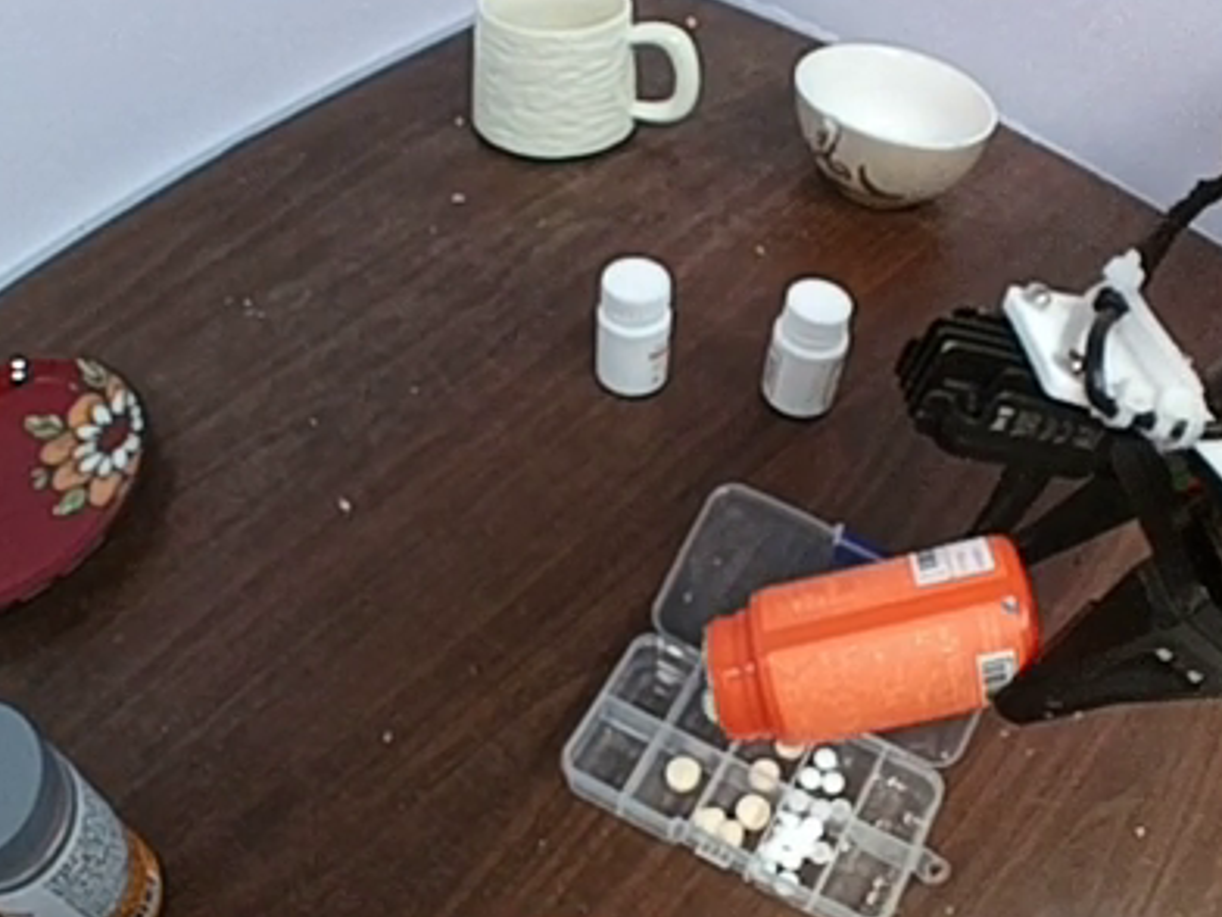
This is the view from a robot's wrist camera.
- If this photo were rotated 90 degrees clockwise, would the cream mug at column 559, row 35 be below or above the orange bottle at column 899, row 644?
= above
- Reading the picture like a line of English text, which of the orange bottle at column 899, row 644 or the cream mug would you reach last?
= the orange bottle
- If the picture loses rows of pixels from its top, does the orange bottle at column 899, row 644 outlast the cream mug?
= yes
